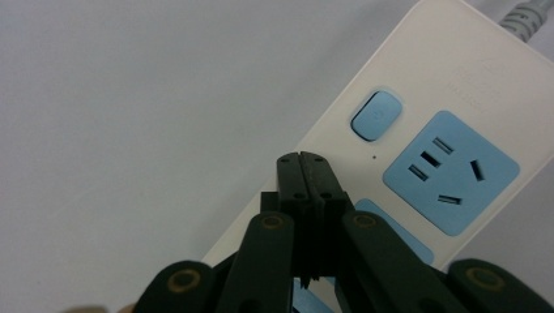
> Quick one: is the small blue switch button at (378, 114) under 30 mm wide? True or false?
true
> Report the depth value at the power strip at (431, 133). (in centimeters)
It's about 10 cm away.
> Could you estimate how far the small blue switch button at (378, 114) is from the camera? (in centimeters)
It's 10 cm away.
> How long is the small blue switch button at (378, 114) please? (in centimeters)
close to 2 cm
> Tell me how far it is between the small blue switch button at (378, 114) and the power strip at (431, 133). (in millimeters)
Somewhere around 20 mm.
